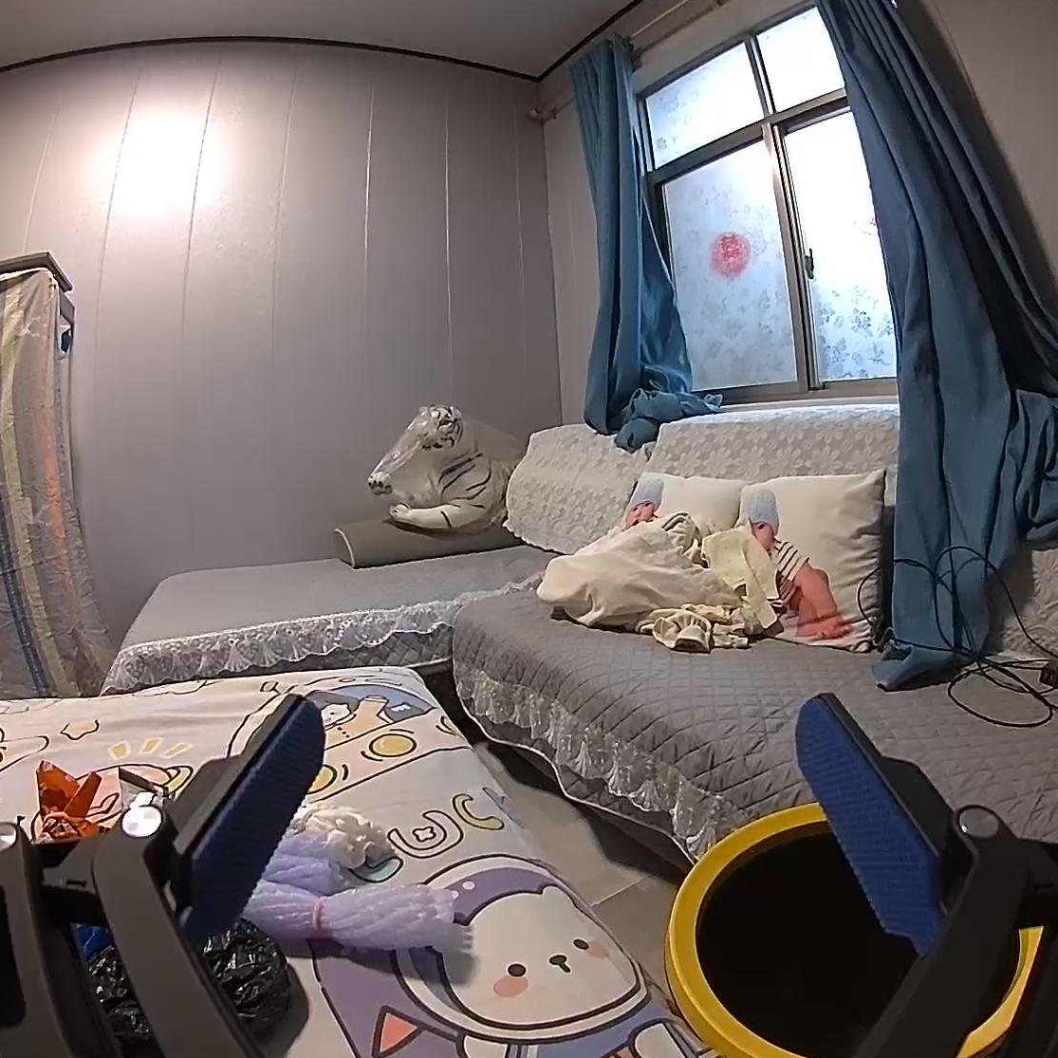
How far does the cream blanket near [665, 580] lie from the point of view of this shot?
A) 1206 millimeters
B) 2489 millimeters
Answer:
A) 1206 millimeters
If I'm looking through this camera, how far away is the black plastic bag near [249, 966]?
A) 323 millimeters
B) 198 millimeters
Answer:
B) 198 millimeters
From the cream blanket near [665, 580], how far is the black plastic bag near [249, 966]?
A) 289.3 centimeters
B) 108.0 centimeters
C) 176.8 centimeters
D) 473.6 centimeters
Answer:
B) 108.0 centimeters
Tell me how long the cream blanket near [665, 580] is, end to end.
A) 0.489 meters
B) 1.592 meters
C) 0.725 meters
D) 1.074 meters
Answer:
A) 0.489 meters
